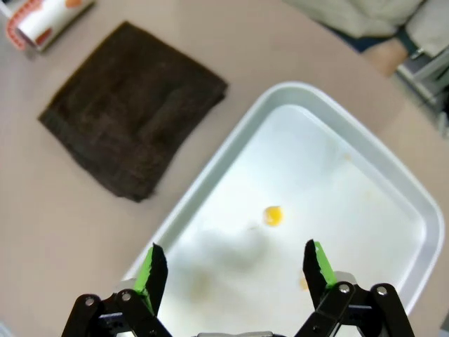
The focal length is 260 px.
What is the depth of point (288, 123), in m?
0.27
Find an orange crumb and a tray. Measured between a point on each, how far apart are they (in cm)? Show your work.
Orange crumb: pixel (273, 215), depth: about 25.4 cm
Tray: pixel (393, 182), depth: about 27.1 cm
Gap across the image: about 16.3 cm
Depth gap = 27.1 - 25.4 = 1.7 cm
Straight-line distance = sqrt(gap across the image^2 + depth gap^2) = sqrt(16.3^2 + 1.7^2) = 16.4 cm
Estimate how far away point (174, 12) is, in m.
0.29
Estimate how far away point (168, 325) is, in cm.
22.6
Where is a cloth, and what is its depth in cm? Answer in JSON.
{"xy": [133, 109], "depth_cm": 24.8}
